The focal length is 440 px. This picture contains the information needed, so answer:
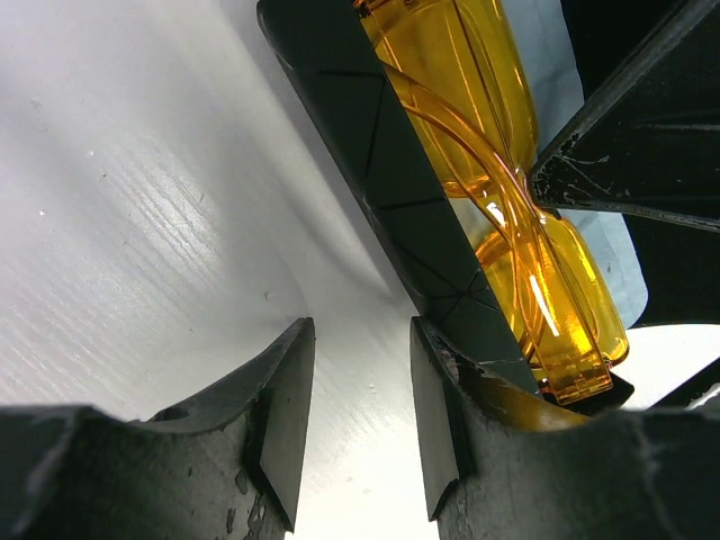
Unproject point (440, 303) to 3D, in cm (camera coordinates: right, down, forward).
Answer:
(2.1, 1.0, 12.8)

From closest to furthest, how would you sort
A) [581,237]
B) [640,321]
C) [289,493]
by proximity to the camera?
[289,493] → [581,237] → [640,321]

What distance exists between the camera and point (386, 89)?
0.342 ft

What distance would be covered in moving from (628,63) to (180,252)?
12.6 cm

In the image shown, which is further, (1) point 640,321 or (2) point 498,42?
(1) point 640,321

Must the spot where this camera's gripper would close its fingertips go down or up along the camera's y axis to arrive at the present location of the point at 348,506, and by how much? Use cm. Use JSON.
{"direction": "down", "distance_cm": 7.8}

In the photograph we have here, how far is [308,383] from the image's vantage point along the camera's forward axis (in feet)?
0.432

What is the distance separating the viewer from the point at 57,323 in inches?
5.14

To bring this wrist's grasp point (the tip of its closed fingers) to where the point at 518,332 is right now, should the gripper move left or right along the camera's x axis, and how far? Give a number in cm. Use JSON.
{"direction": "right", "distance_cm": 5.3}

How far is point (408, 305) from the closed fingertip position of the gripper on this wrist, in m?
0.019

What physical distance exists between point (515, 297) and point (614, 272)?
5.4 centimetres

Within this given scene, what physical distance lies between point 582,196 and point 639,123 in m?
0.025

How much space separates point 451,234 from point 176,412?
0.080 meters

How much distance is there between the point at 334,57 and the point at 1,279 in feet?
0.367

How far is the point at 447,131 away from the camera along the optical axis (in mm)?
126

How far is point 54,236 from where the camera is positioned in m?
0.123

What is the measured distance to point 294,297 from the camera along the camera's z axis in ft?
0.476

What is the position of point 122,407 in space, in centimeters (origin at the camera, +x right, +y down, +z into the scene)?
(-8.1, 4.6, 14.3)

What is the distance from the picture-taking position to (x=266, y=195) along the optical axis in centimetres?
13.3

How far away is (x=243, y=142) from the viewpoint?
4.99 inches

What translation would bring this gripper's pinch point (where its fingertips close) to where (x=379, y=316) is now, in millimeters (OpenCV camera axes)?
(7, -3, 5)

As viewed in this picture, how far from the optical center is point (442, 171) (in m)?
0.130

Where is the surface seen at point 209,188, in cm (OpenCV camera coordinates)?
(-4.6, -2.4, 12.9)

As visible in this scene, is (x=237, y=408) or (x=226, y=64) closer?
(x=237, y=408)

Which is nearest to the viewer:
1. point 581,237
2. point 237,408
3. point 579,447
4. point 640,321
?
point 579,447

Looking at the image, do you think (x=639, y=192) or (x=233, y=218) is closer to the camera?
(x=639, y=192)

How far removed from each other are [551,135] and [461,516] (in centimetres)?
12.1
